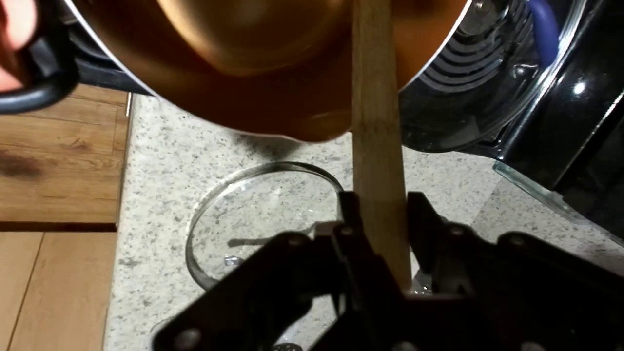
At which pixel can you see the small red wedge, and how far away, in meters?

I don't see any small red wedge in this image.

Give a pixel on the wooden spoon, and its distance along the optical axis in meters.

x=377, y=136, 0.177 m

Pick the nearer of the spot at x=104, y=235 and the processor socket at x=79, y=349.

No processor socket in view, so I can't say.

